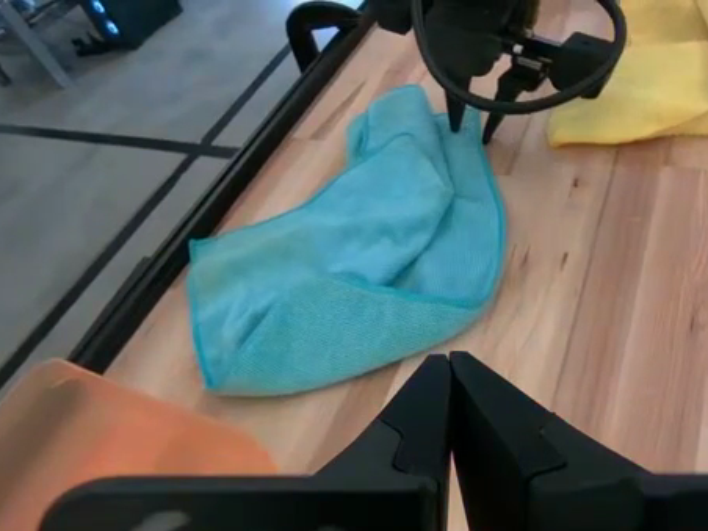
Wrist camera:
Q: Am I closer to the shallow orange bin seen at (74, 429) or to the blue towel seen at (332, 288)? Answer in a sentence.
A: The answer is the blue towel.
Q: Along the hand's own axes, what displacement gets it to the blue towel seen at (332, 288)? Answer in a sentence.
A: The fingertips will meet the blue towel seen at (332, 288) after a gripper-frame move of 56 mm left, 67 mm down and 235 mm forward.
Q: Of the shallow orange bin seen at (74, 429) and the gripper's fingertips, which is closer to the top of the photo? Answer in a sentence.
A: The gripper's fingertips are closer to the top edge than the shallow orange bin seen at (74, 429).
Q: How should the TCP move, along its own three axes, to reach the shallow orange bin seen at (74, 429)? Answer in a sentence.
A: You'd move 234 mm left, 156 mm down and 195 mm forward.
